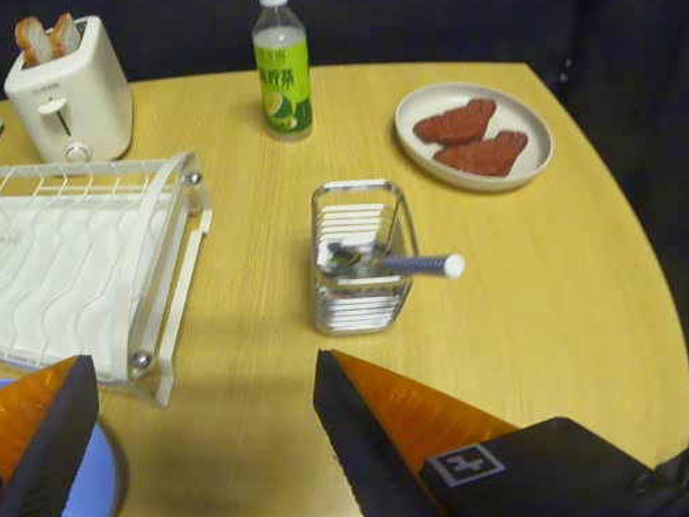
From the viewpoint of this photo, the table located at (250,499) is 28.3 centimetres away.
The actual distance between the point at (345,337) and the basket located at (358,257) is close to 7.9 centimetres.
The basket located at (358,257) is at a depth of 39.6 centimetres.
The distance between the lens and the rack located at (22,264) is 38.7 centimetres.
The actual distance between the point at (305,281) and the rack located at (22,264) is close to 29.8 centimetres.
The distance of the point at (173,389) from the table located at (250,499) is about 12.4 centimetres.
